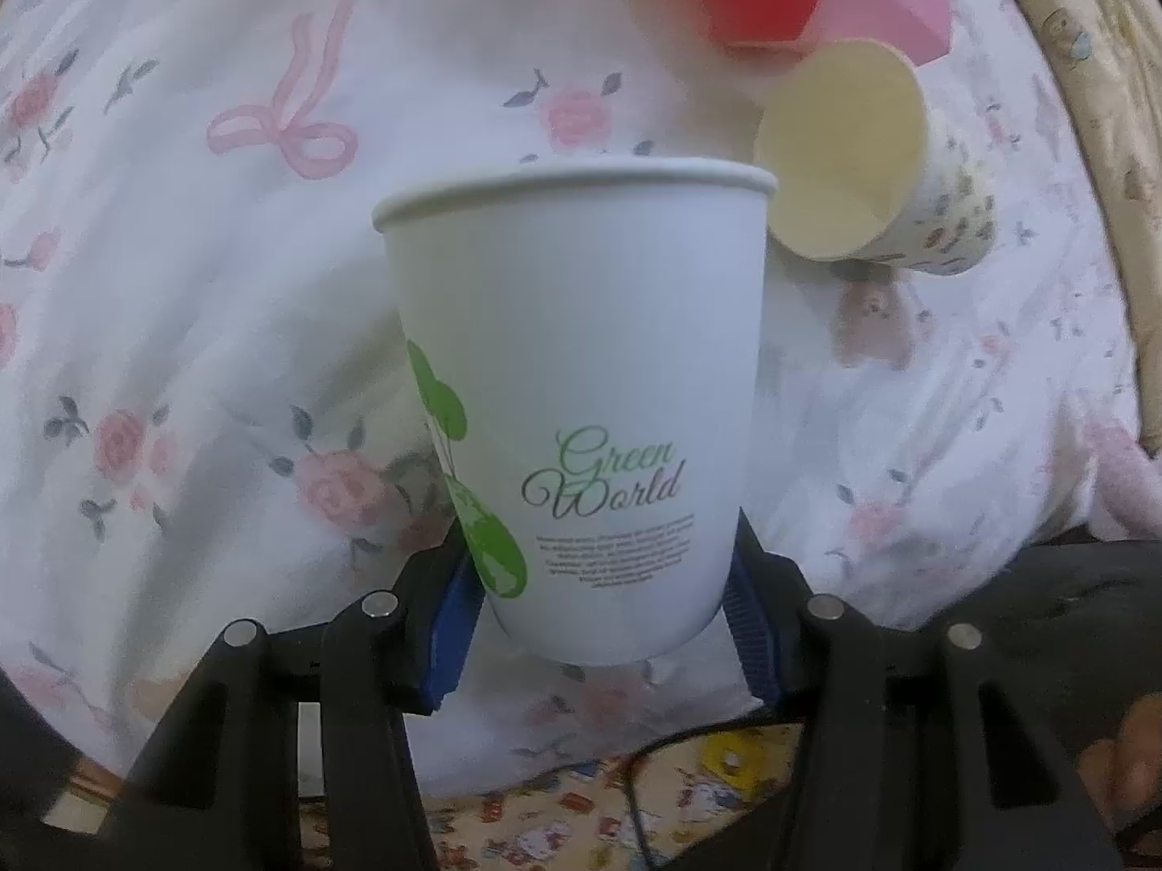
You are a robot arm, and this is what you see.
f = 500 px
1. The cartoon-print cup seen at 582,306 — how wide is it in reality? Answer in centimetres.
5.3 cm
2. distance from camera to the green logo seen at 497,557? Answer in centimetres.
8.1 cm
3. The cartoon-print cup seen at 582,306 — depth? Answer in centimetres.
5.9 cm
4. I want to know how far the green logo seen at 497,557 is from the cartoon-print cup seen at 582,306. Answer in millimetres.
47 mm
